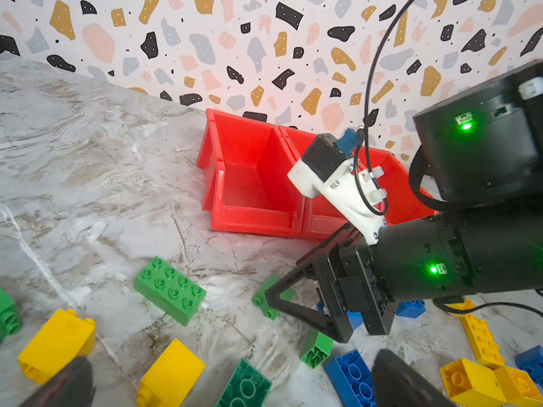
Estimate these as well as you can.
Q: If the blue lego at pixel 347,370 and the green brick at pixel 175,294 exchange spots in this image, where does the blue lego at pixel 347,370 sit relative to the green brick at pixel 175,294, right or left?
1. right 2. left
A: 2
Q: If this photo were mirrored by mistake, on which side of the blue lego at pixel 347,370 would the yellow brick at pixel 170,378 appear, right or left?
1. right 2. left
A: 1
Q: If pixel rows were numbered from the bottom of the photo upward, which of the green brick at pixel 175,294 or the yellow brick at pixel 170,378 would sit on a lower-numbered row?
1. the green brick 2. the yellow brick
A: 2
